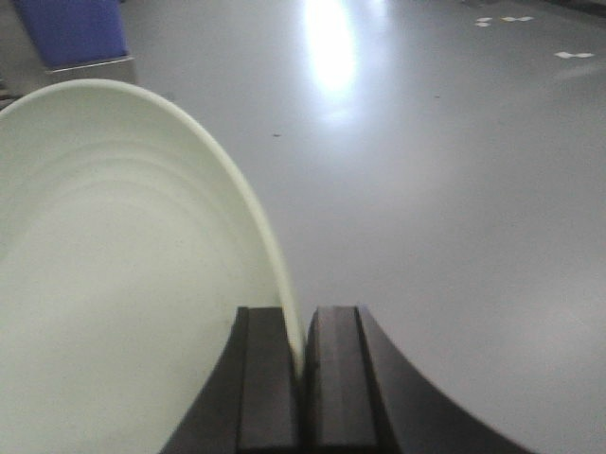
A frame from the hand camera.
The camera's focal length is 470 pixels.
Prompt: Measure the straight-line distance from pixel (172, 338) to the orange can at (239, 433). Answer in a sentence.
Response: I don't see the orange can anywhere in the frame.

Prompt: Find the green plate. Give the pixel, then the depth in metres.
Response: (122, 273), 0.162 m

